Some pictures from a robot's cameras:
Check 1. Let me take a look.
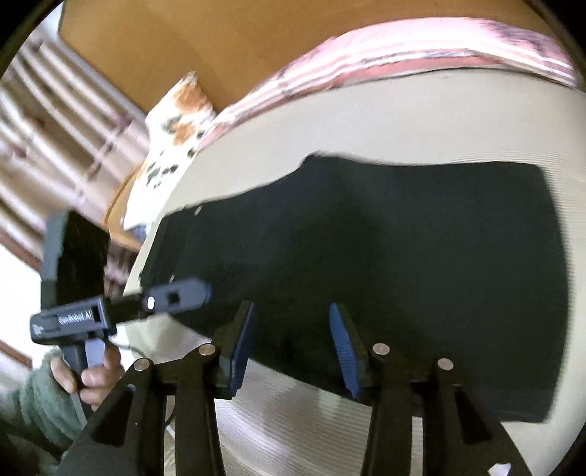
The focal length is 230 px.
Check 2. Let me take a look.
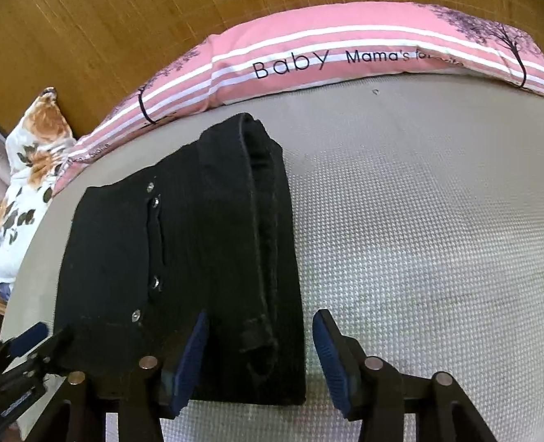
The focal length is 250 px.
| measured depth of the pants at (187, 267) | 0.142 meters |
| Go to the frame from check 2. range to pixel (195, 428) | 0.114 meters |
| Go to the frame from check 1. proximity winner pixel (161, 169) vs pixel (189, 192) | pixel (189, 192) |
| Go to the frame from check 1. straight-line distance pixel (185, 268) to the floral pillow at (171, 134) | 0.748 meters |
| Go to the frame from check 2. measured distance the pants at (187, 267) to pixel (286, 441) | 0.117 meters |
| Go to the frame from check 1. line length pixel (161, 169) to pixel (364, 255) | 0.826 meters |
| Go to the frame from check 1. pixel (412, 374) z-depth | 0.065 meters |
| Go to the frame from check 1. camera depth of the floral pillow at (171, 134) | 0.765 meters |
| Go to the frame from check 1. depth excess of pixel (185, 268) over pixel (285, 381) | 0.155 meters |
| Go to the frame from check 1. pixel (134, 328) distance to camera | 0.369 meters |
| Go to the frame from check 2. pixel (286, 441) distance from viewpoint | 0.097 meters |
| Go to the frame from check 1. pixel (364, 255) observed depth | 0.184 meters |
